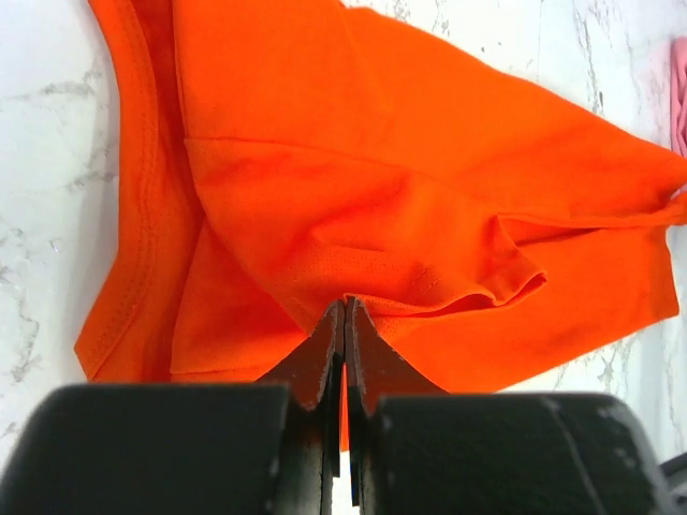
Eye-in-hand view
[request] From the spot at x=136, y=129, how far is the spot at x=209, y=218 in mm?
[reply] Estimated: 44 mm.
[request] How much distance separates the camera from the spot at x=217, y=292 in mm?
[reply] The camera is 175 mm from the spot at x=217, y=292.
[request] please estimate depth for the spot at x=209, y=218
(Unit: mm)
[reply] Roughly 174 mm from the viewpoint.
[request] Measure the straight-line distance from the spot at x=217, y=292 to the spot at x=322, y=305. (Unit: mm)
[reply] Close to 45 mm.
[request] Find the distance between the spot at x=339, y=159 and the camera. (Unit: mm)
[reply] I'd estimate 201 mm.
